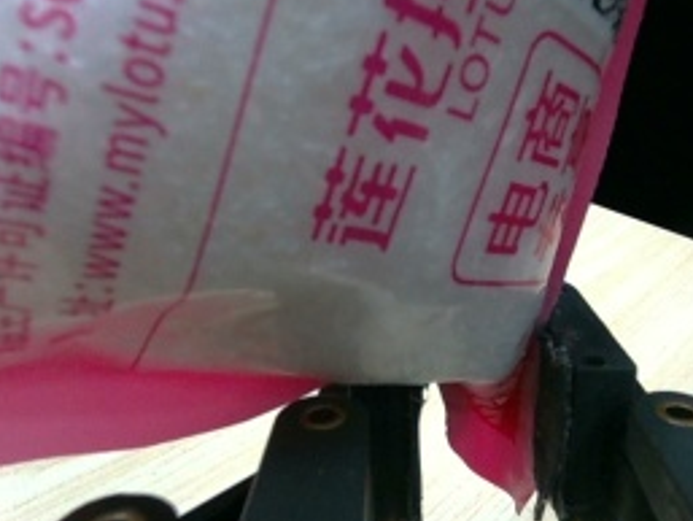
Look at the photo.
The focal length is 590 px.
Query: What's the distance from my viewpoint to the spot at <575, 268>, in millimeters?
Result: 285 mm.
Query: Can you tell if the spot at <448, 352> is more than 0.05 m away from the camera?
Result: Yep.
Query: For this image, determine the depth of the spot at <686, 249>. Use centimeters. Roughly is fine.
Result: 31 cm.
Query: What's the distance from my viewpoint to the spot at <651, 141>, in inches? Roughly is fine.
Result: 17 in.
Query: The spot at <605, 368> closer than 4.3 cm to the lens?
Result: Nope.
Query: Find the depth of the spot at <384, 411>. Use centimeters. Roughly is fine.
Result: 8 cm.
